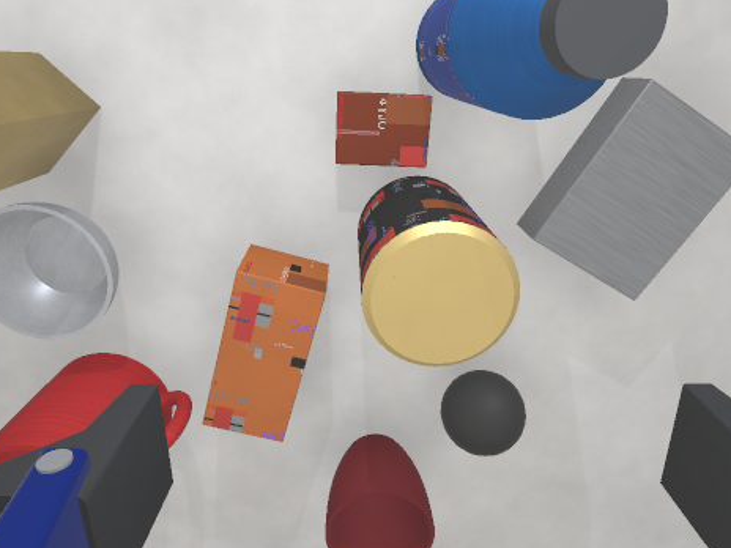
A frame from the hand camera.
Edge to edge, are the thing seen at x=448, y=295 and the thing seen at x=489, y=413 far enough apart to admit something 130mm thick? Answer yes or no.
no
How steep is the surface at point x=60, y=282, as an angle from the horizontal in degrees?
1 deg
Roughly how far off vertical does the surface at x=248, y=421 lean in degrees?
90 deg
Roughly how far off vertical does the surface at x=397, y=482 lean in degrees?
2 deg
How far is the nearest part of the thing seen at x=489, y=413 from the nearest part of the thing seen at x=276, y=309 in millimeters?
99mm
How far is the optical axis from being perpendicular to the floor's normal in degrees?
68 deg
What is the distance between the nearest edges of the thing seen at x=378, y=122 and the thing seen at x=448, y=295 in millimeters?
7mm
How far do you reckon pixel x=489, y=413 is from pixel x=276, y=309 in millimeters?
150mm
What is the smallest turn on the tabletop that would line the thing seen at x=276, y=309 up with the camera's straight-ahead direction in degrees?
21 deg
